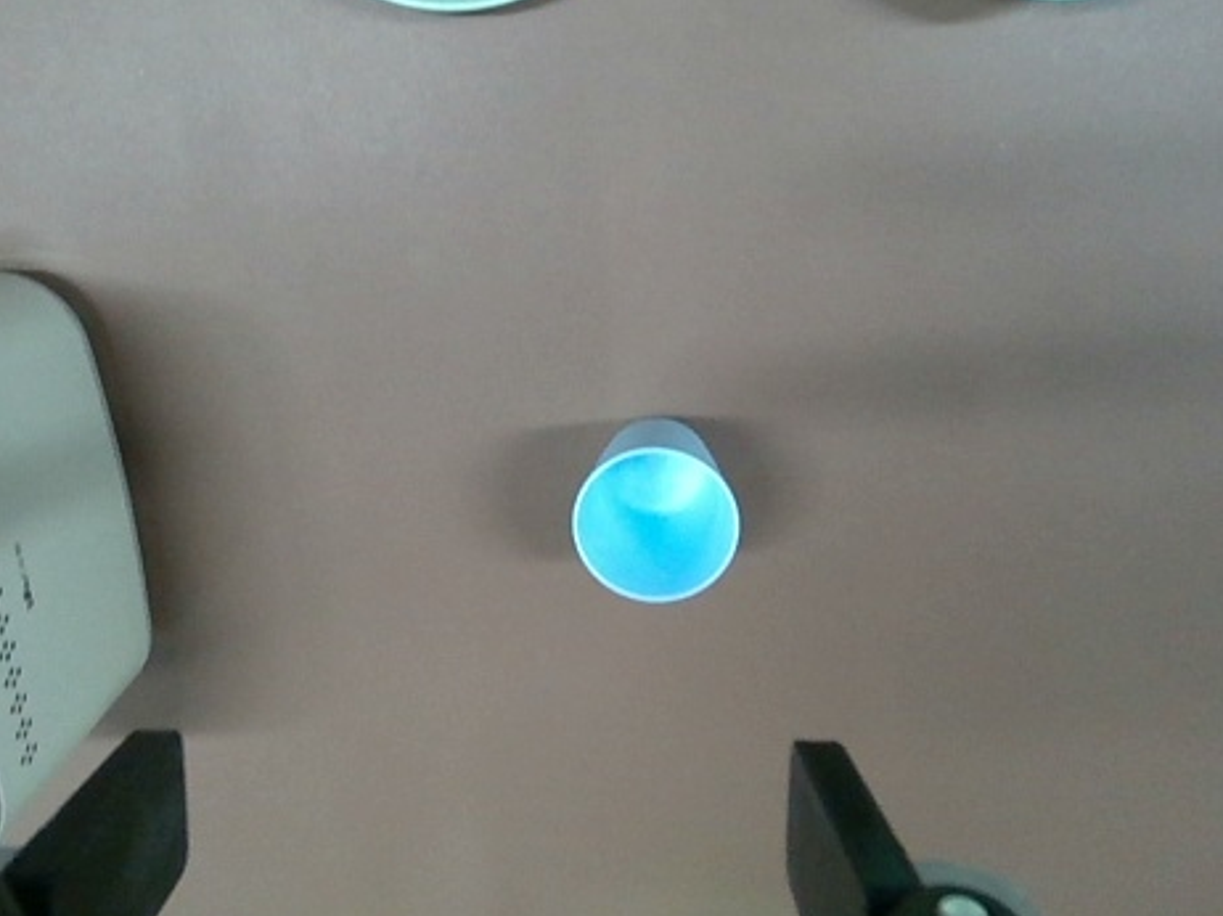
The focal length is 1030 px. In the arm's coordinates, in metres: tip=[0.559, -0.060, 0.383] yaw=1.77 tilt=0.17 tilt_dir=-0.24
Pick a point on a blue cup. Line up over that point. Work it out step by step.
Blue cup: pixel (655, 509)
Where the gripper would land: (588, 346)
Error right in the image ≈ 0.037 m
Error up in the image ≈ -0.091 m
Image right, in the arm's axes = (cos(yaw), sin(yaw)) = (cos(1.77), sin(1.77)) = (-0.198, 0.980)
Image up, in the arm's axes = (-sin(yaw), cos(yaw)) = (-0.980, -0.198)
Move = error right × image right + error up × image up = 0.037 × (-0.198, 0.980) + (-0.091) × (-0.980, -0.198) = (0.082, 0.054) m
New position = tip + move = (0.559, -0.060) + (0.082, 0.054) = (0.641, -0.006) m
Distance to move = √(0.082² + 0.054²) = 0.098 m
Lined up before moving (within 0.02 m)? 0.098 ≥ 0.02, so no
